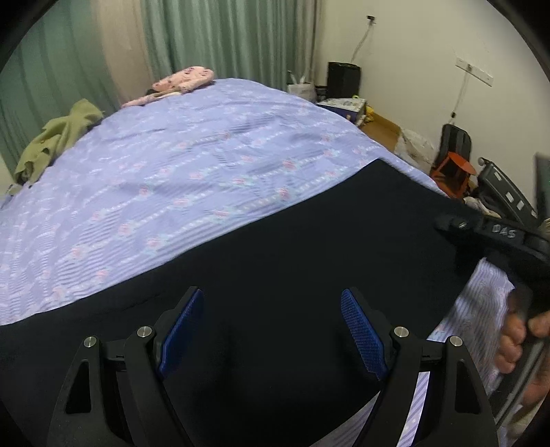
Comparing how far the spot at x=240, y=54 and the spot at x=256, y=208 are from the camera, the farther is the spot at x=240, y=54.
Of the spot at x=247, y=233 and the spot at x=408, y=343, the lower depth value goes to the spot at x=408, y=343.
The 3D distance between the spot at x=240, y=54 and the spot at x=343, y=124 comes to 158.7cm.
